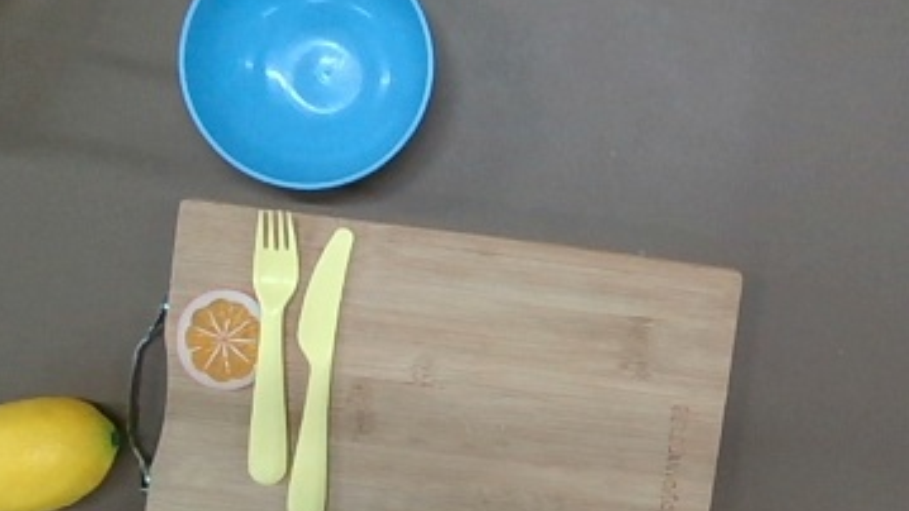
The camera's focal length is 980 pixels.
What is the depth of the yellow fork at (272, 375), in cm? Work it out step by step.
Physical span ≈ 15.8 cm
Opposite edges: (270, 484), (277, 213)
Apparent span = √((277 - 270)² + (484 - 213)²) = 271 px
Depth = focal length × physical span / apparent span = 980 × 15.8 / 271 = 57.1 cm
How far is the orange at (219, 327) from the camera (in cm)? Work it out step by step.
Physical span ≈ 5.7 cm
Opposite edges: (219, 289), (219, 388)
Apparent span = 388 - 289 = 99 px
Depth = focal length × physical span / apparent span = 980 × 5.7 / 99 = 56.4 cm
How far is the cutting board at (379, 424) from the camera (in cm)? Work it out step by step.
Physical span ≈ 32.2 cm
Opposite edges: (169, 399), (714, 465)
Apparent span = √((714 - 169)² + (465 - 399)²) = 549 px
Depth = focal length × physical span / apparent span = 980 × 32.2 / 549 = 57.5 cm
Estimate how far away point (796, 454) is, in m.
0.60
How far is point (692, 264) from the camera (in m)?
0.59
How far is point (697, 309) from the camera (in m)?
0.58
